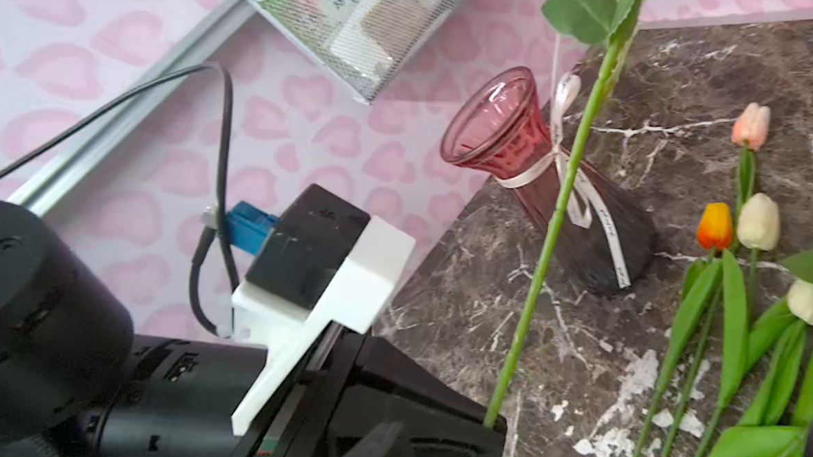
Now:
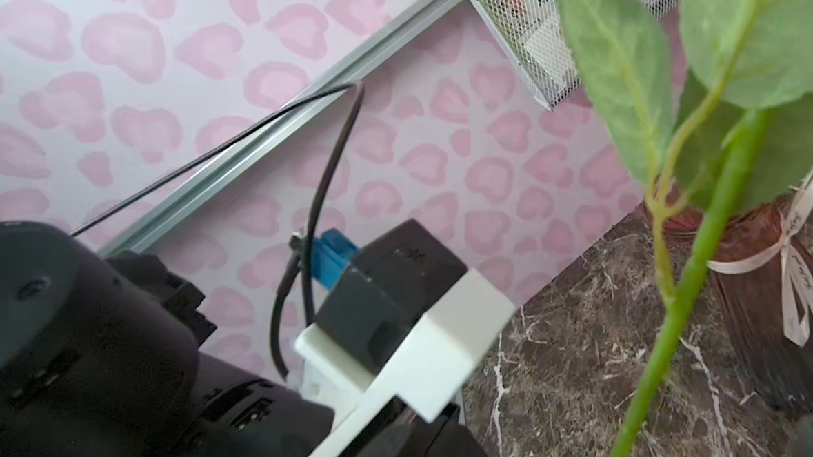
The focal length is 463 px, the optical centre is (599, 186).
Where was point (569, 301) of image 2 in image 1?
[433, 282]
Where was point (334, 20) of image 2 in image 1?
[104, 54]
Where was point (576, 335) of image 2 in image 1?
[442, 307]
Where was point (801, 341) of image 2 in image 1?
[587, 224]
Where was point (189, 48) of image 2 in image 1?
out of view
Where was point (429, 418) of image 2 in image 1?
moved
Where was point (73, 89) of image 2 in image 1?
out of view
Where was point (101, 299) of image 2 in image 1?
moved
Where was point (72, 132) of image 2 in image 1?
out of view
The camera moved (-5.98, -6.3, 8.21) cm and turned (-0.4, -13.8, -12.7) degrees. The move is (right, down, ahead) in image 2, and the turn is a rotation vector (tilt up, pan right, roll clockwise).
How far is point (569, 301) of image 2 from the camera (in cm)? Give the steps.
Match in image 1: (433, 282)
Lens distortion: small
Without the rotation = (433, 282) rotated by (0.4, 13.8, 12.7) degrees = (535, 249)
Parallax in y = 249 - 301 = -52 px
Pixels from centre = 249 - 186 = 63 px
Depth = (focal length * move down - pixels from centre * move ahead) / parallax = (463 * (-6.3) - 63 * 8.21) / (-52) = (-2916.9 - 517.23) / (-52) = -3434.13 / (-52) = 66.0 cm
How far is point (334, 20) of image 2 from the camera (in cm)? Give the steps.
Match in image 1: (104, 54)
Lens distortion: small, but non-square pixels can throw off triangulation
Depth by eye: about 57.3 cm
